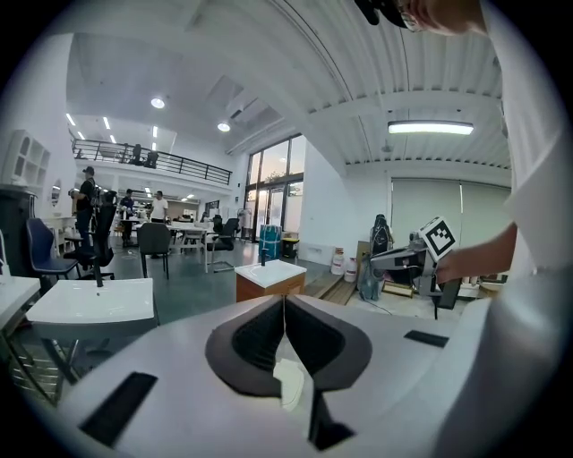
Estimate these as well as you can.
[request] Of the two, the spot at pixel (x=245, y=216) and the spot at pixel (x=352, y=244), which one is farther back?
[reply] the spot at pixel (x=245, y=216)
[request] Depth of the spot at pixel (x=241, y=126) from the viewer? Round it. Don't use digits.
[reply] four hundred eighty-eight centimetres
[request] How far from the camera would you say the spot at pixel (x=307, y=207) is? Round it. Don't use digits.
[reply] three hundred eighty-seven centimetres
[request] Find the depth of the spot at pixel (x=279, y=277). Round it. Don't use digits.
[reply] one hundred seven centimetres
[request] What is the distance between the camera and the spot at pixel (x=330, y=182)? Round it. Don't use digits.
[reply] three hundred forty-three centimetres
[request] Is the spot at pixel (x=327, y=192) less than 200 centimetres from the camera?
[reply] no
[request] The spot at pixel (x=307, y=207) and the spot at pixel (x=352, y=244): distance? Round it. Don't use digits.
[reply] one hundred sixty-two centimetres
